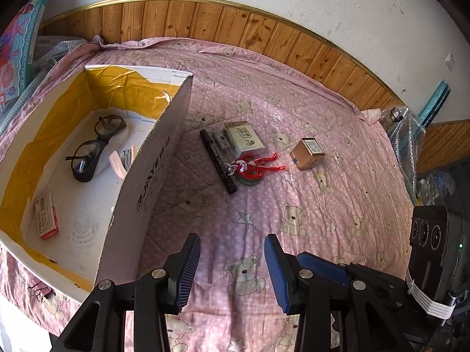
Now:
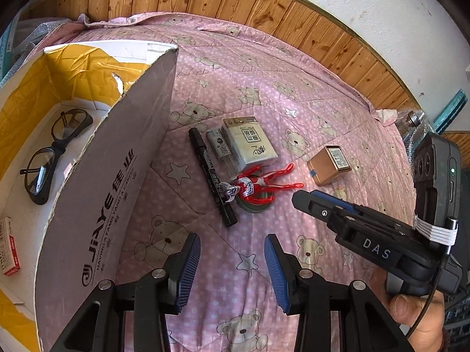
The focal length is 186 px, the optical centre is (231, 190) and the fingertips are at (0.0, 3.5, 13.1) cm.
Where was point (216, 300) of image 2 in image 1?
[223, 245]
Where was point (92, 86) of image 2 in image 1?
[126, 98]
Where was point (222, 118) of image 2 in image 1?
[223, 123]
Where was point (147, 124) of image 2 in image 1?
[173, 129]
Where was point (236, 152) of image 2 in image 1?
[234, 145]
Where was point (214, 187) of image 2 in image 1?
[219, 167]
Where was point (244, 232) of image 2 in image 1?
[241, 198]
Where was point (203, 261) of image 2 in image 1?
[213, 216]
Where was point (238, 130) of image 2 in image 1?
[235, 130]
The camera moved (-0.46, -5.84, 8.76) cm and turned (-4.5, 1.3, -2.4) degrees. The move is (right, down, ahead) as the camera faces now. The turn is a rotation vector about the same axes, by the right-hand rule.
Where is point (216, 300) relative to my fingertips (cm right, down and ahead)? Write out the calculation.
Match in image 1: (223, 245)
Lens distortion: too large to triangulate
Depth ≈ 16.7 cm
Right of the camera ≈ -1.6 cm
Down from the camera ≈ 11.4 cm
Offset = (right, down, depth) - fingertips = (-1.6, 11.4, 16.7) - (0.0, 3.5, 13.1) = (-1.6, 7.9, 3.6) cm
Between the fingers? no
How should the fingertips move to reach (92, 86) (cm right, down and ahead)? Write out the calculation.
Match in image 1: (126, 98)
Lens distortion: too large to triangulate
Depth ≈ 16.7 cm
Right of the camera ≈ -18.8 cm
Down from the camera ≈ -14.0 cm
Offset = (right, down, depth) - fingertips = (-18.8, -14.0, 16.7) - (0.0, 3.5, 13.1) = (-18.8, -17.5, 3.6) cm
Between the fingers? no
